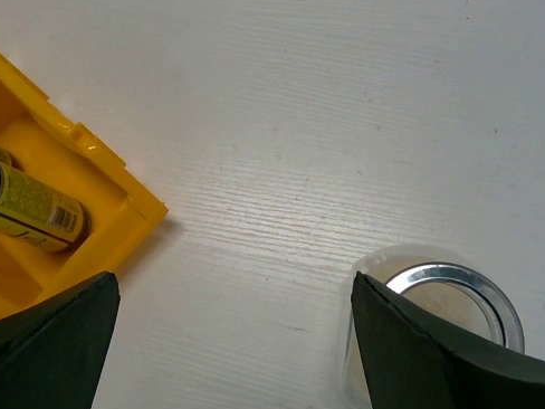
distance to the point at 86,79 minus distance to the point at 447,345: 28 centimetres.
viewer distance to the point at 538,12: 35 centimetres.
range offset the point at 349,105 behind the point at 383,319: 23 centimetres.
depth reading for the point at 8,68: 28 centimetres.
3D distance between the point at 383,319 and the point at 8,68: 29 centimetres.
